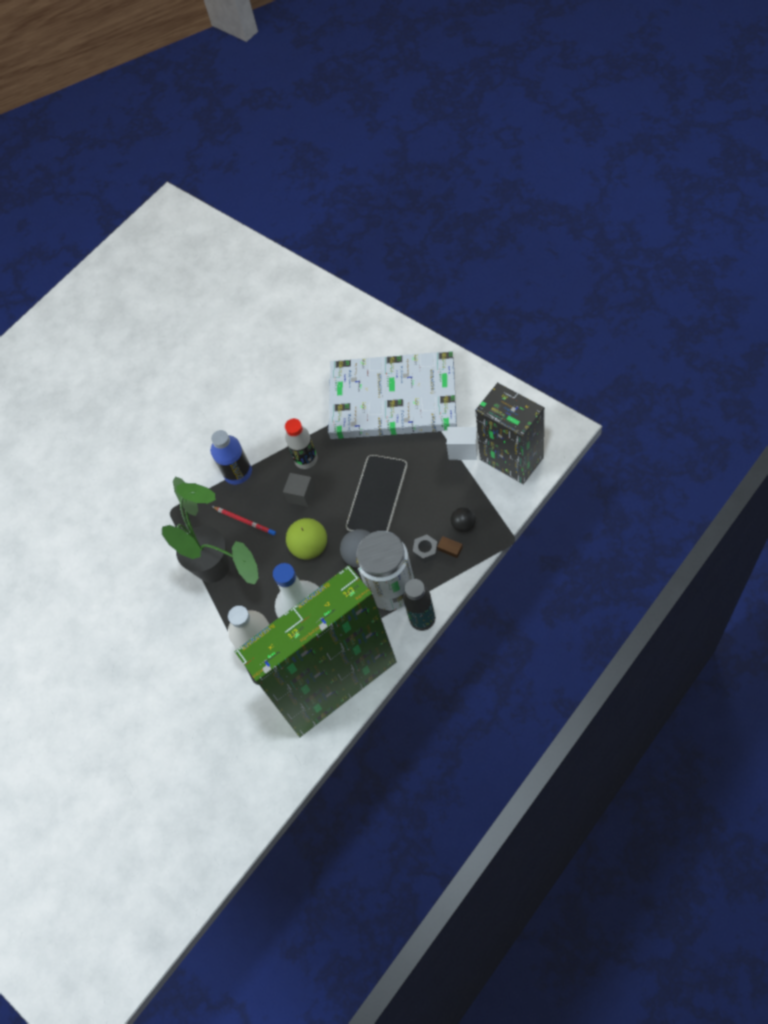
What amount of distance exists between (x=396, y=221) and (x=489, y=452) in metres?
1.435

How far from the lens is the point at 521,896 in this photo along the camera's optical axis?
1.611 metres

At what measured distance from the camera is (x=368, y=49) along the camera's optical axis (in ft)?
10.969

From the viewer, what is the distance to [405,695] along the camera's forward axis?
2326 mm

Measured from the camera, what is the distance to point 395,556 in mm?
1590

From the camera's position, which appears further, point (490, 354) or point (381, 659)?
point (490, 354)

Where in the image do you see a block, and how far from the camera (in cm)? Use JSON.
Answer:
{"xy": [462, 443], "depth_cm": 177.8}

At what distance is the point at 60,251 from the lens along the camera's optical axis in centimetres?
310.5

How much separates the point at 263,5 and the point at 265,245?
6.044ft

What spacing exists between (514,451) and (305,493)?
0.373 metres

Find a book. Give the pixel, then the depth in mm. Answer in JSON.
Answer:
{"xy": [392, 395], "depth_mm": 1881}

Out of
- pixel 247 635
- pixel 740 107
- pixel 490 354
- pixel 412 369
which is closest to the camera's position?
pixel 247 635

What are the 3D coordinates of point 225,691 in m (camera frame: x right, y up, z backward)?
(-0.262, -0.296, -1.683)

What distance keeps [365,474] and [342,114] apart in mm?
1832

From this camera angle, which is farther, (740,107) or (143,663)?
(740,107)

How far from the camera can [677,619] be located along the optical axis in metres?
1.283

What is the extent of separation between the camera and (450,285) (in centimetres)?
285.1

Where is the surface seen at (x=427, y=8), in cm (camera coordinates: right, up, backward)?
(14.5, 167.8, -339.8)

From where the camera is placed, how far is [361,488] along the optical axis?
181.6 cm
